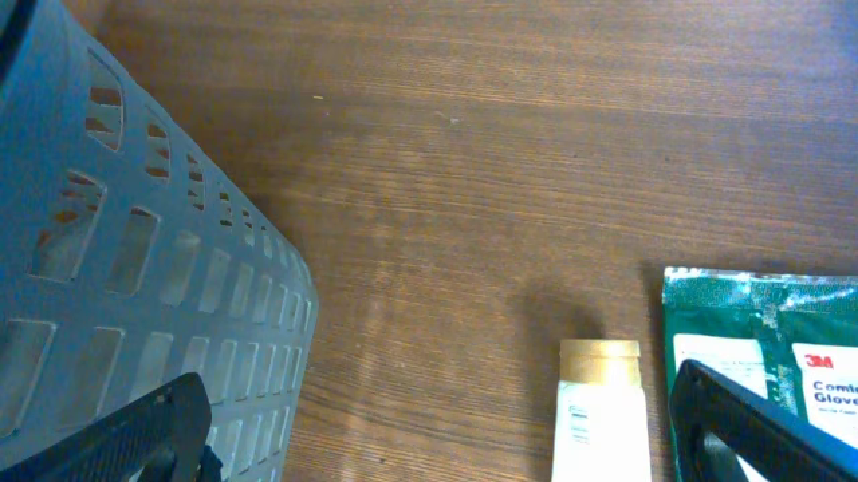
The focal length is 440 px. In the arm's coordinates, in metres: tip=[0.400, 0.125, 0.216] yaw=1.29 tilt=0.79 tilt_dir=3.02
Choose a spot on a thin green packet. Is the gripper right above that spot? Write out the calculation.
Thin green packet: at (764, 326)
Going straight down, the gripper lands at: (478, 390)
Error right in the picture ≈ 0.187 m
Error up in the picture ≈ 0.041 m
Picture right, in the arm's axes = (cos(yaw), sin(yaw)) = (cos(1.29), sin(1.29)) = (0.277, 0.961)
Picture up, in the arm's axes = (-sin(yaw), cos(yaw)) = (-0.961, 0.277)
Move = error right * picture right + error up * picture up = 0.187 * (0.277, 0.961) + 0.041 * (-0.961, 0.277) = (0.012, 0.191) m
Goal = tip + move = (0.400, 0.125) + (0.012, 0.191) = (0.412, 0.316) m
Length of the move = sqrt(0.012^2 + 0.191^2) = 0.191 m
Lined up (within 0.02 m)? 0.191 >= 0.02, so no
